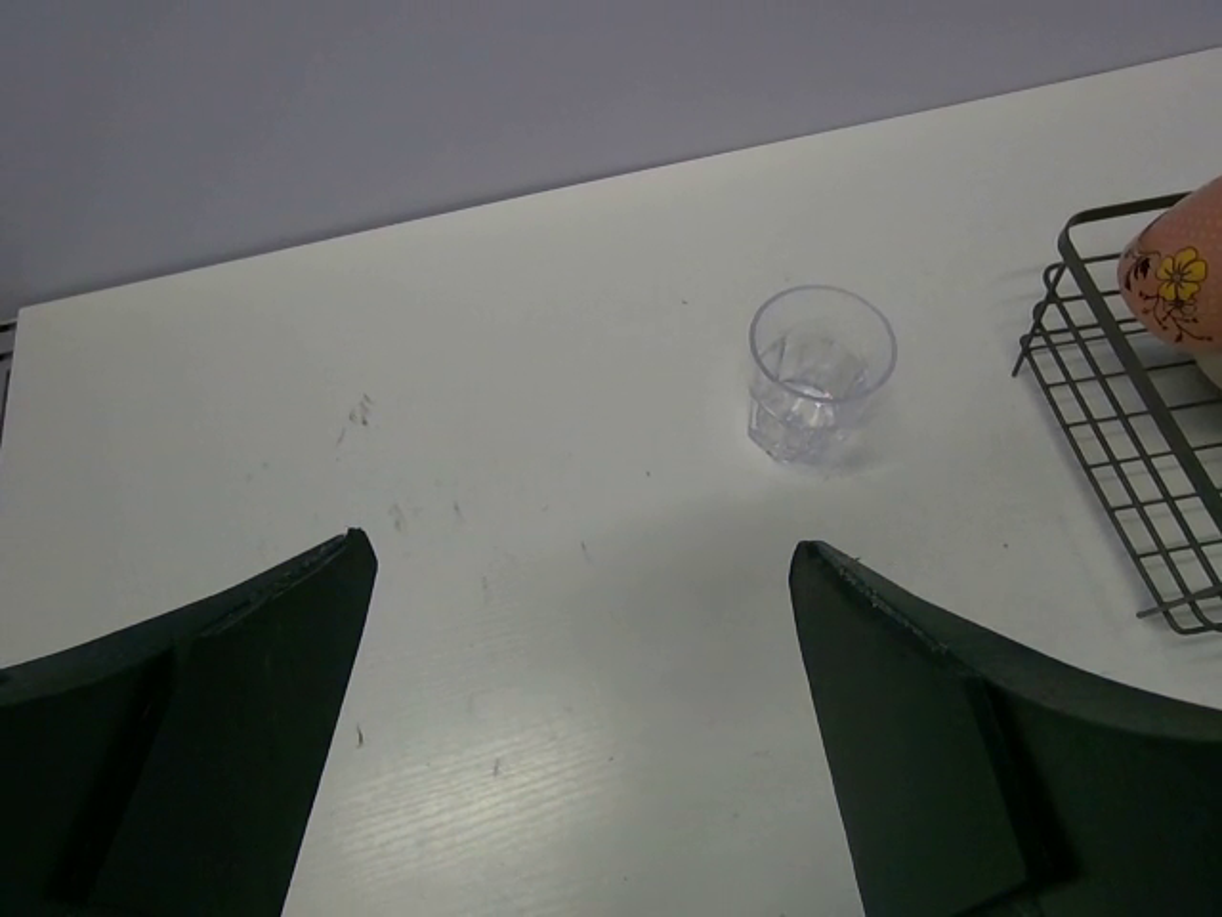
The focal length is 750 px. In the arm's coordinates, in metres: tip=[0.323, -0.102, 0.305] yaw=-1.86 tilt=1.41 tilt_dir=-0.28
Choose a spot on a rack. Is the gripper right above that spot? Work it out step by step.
Rack: at (1165, 425)
Where the gripper would land: (608, 772)
Gap right in the picture ≈ 0.283 m
Gap up in the picture ≈ 0.151 m
Picture right, in the arm's axes = (cos(yaw), sin(yaw)) = (cos(-1.86), sin(-1.86)) = (-0.285, -0.958)
Picture up, in the arm's axes = (-sin(yaw), cos(yaw)) = (0.958, -0.285)
Move = gap right * picture right + gap up * picture up = 0.283 * (-0.285, -0.958) + 0.151 * (0.958, -0.285) = (0.064, -0.314) m
Target = tip + move = (0.323, -0.102) + (0.064, -0.314) = (0.387, -0.416) m
Length of the move = sqrt(0.064^2 + (-0.314)^2) = 0.320 m
Lined up (within 0.02 m)? 0.320 >= 0.02, so no
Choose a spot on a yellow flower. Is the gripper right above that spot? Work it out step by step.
Yellow flower: at (1180, 272)
Where the gripper would land: (608, 772)
Gap right in the picture ≈ 0.299 m
Gap up in the picture ≈ 0.226 m
Picture right, in the arm's axes = (cos(yaw), sin(yaw)) = (cos(-1.86), sin(-1.86)) = (-0.285, -0.958)
Picture up, in the arm's axes = (-sin(yaw), cos(yaw)) = (0.958, -0.285)
Move = gap right * picture right + gap up * picture up = 0.299 * (-0.285, -0.958) + 0.226 * (0.958, -0.285) = (0.131, -0.351) m
Target = tip + move = (0.323, -0.102) + (0.131, -0.351) = (0.454, -0.453) m
Length of the move = sqrt(0.131^2 + (-0.351)^2) = 0.375 m
Lined up (within 0.02 m)? 0.375 >= 0.02, so no
